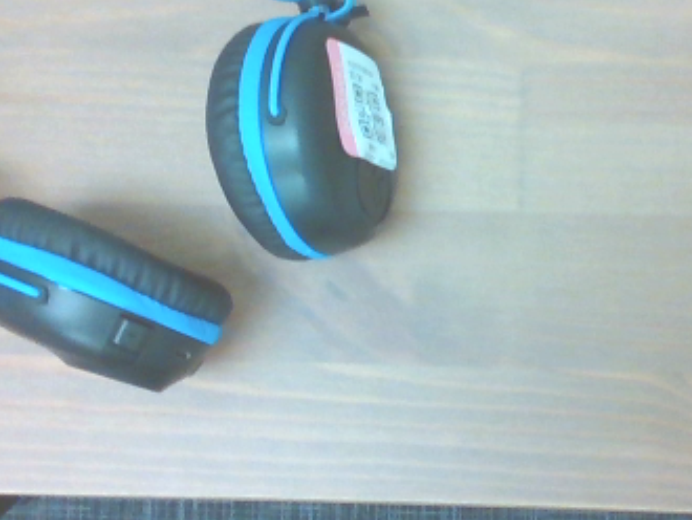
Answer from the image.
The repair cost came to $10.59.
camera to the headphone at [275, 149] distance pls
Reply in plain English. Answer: About 32.3 cm from the camera.
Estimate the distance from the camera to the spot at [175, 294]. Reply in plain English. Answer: The camera is 33.9 cm from the spot at [175, 294].
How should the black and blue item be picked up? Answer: Grip it gently by the hard outer shell, without pulling on the thin blue wires.
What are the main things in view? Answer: Headphones with a sticker, a wooden surface
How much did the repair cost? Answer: $10.59
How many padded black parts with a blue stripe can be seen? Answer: Two
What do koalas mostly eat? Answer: Koalas mostly eat eucalyptus leaves.
